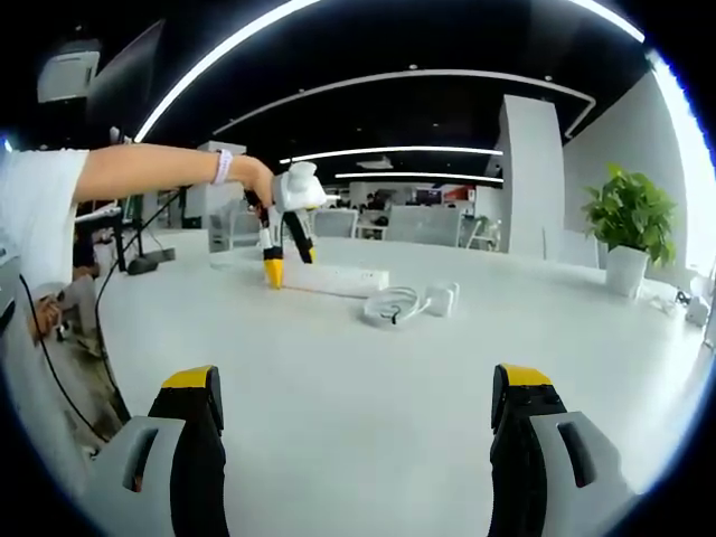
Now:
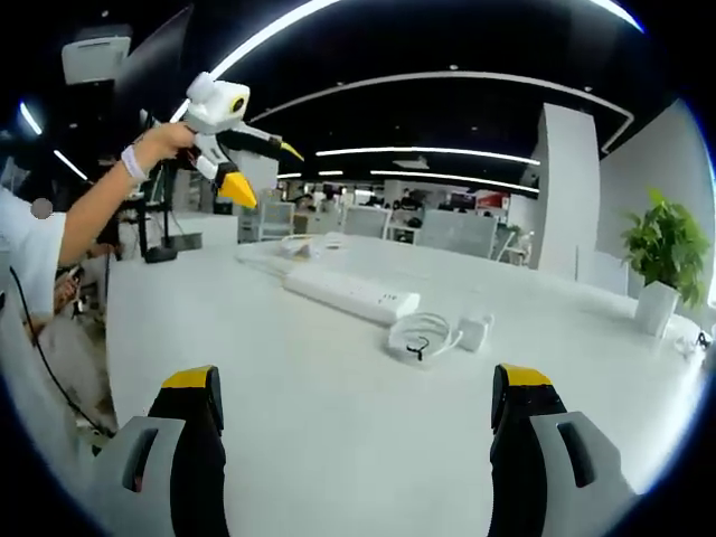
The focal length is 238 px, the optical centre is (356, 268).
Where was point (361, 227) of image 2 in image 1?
[330, 229]
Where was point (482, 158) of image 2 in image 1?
[446, 153]
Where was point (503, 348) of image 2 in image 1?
[474, 316]
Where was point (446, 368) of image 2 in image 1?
[420, 330]
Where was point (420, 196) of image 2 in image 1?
[385, 195]
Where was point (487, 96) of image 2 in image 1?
[447, 93]
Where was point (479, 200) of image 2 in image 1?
[445, 195]
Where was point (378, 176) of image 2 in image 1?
[343, 179]
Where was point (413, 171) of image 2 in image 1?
[377, 172]
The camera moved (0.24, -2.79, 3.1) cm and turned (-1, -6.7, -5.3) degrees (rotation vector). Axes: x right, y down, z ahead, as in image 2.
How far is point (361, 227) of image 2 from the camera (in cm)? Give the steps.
In image 1: (330, 229)
Lens distortion: small
Corrected for the turn = (330, 229) rotated by (1, 6.7, 5.3) degrees = (362, 224)
Disparity in y = 224 - 227 = -3 px, too small to triangulate
Depth by eye ≈ 209.5 cm
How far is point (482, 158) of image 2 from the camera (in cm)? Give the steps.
In image 1: (446, 153)
Lens distortion: too large to triangulate
Depth by eye ≈ 381.4 cm
